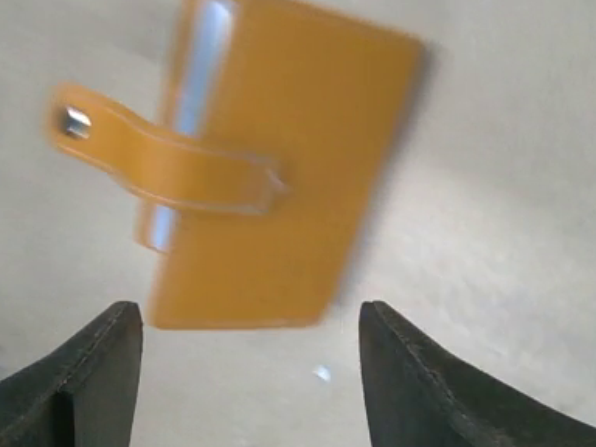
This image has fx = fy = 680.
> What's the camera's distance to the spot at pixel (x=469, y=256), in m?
Around 0.238m.
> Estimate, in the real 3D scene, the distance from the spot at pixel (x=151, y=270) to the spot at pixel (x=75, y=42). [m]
Around 0.096m.
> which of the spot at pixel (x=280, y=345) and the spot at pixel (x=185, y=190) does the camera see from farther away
The spot at pixel (x=280, y=345).
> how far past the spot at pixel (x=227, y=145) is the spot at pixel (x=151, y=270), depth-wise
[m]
Around 0.080m.
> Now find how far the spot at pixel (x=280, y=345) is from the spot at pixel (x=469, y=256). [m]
Around 0.082m.
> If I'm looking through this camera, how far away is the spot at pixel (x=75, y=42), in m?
Around 0.262m.
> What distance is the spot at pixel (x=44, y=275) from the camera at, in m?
Around 0.294m.
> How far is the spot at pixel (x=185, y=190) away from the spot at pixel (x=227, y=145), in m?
Around 0.020m.
